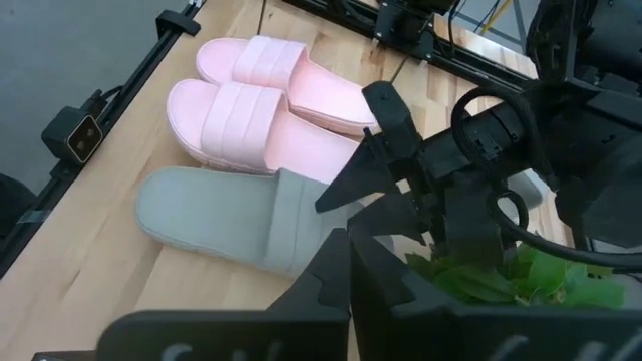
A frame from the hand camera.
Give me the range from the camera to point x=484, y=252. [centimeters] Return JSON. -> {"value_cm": 22.5}
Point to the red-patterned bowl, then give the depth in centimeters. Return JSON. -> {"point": null, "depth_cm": null}
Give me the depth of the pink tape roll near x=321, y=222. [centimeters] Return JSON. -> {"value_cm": null}
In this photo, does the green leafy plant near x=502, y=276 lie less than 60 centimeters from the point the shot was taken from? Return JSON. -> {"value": true}
